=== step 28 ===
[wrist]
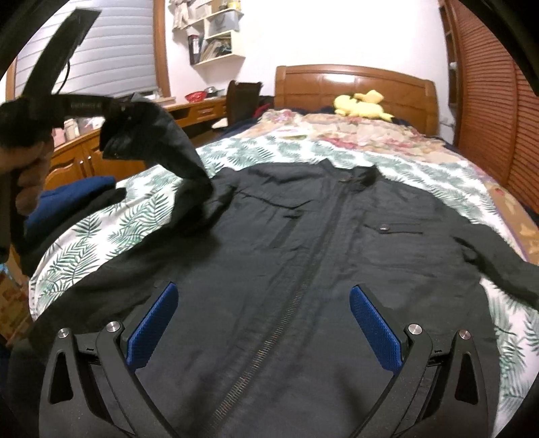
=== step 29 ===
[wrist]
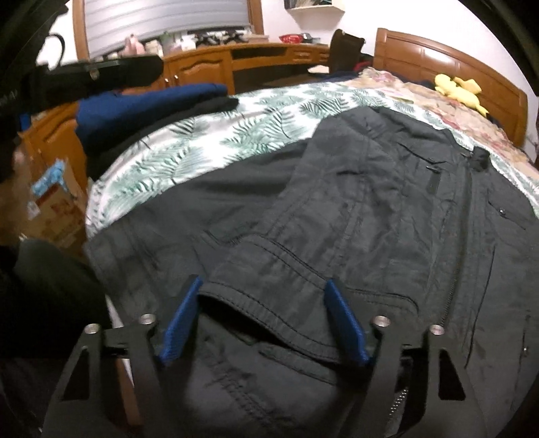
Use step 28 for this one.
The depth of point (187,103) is 52 inches.
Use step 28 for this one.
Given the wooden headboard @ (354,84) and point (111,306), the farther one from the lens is the wooden headboard @ (354,84).
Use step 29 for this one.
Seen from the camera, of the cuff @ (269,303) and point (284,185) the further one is point (284,185).
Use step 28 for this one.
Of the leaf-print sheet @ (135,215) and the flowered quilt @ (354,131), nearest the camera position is the leaf-print sheet.
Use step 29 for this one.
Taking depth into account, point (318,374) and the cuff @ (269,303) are 2 inches apart.
